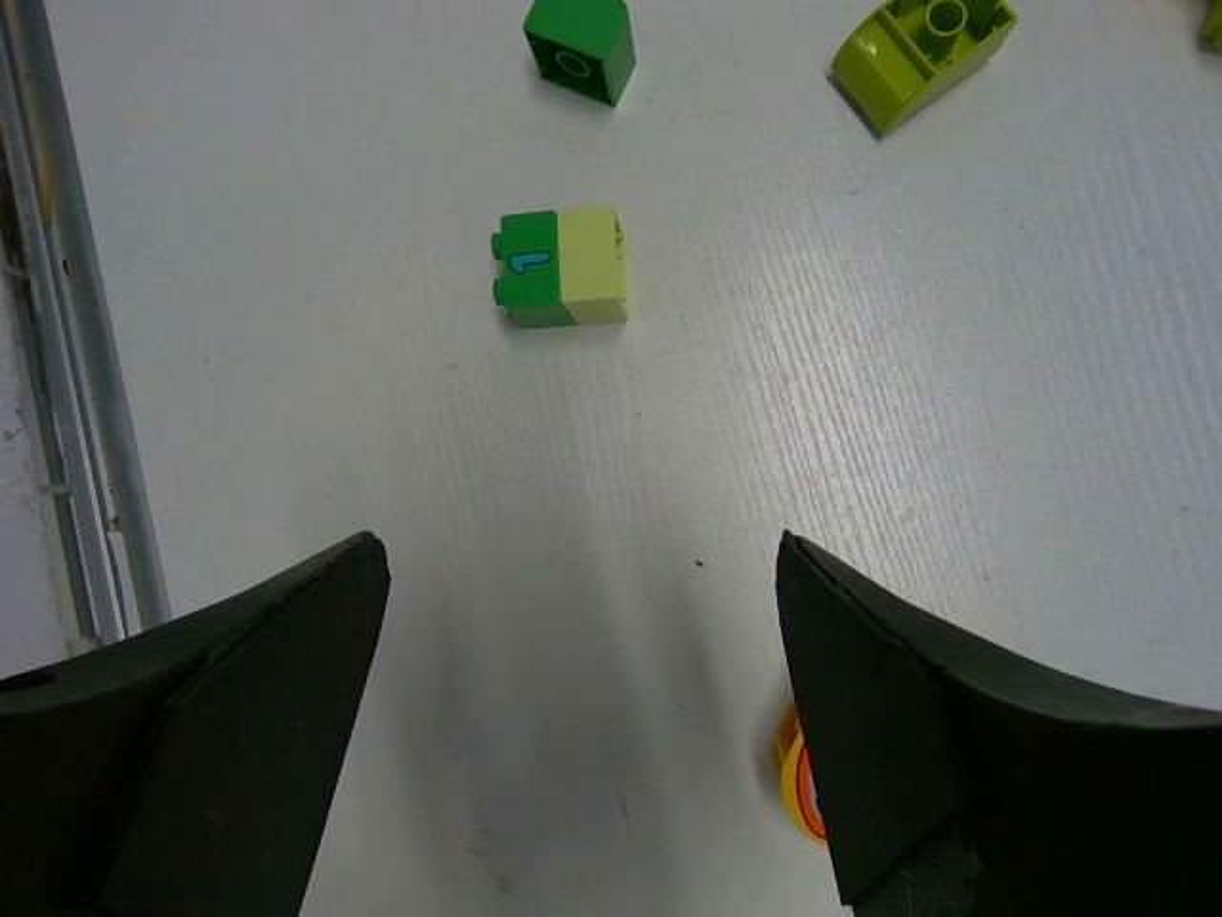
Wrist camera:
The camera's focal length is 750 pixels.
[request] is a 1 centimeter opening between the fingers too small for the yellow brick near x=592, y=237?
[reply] yes
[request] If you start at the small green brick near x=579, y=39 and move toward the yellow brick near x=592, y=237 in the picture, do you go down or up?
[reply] down
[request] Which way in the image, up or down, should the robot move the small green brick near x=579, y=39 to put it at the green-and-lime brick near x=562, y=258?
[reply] down
